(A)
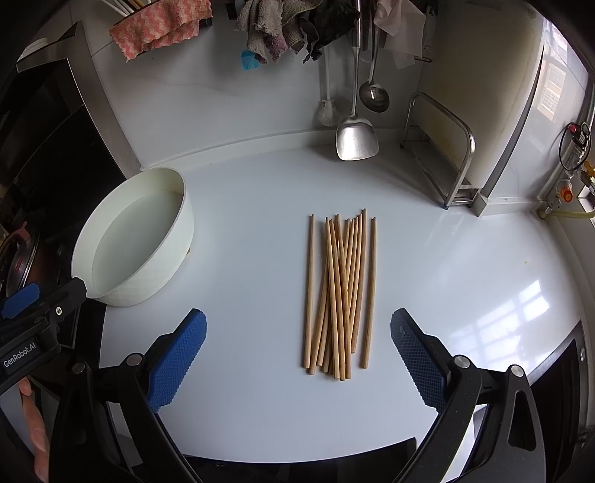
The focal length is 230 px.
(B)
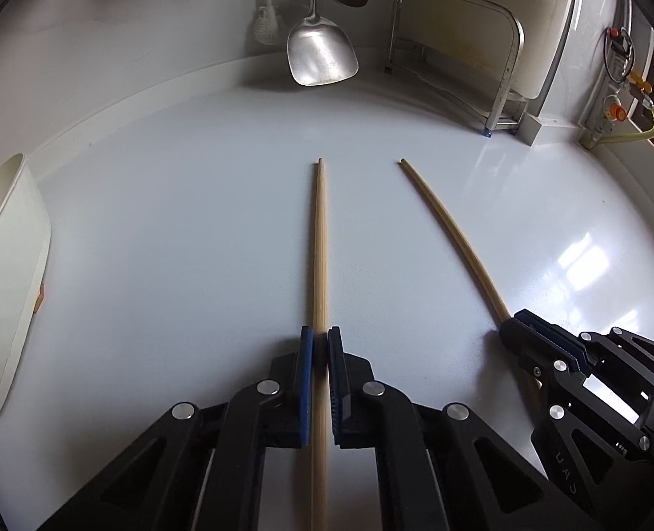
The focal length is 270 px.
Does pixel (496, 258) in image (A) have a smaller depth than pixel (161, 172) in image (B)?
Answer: No.
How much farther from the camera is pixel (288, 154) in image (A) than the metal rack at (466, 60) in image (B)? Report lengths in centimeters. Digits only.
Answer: 23.4
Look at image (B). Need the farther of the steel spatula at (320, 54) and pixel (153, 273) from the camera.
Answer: steel spatula at (320, 54)
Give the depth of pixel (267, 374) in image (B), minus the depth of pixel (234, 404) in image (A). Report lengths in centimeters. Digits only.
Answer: -11.0
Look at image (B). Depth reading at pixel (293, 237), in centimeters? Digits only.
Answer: 16.2
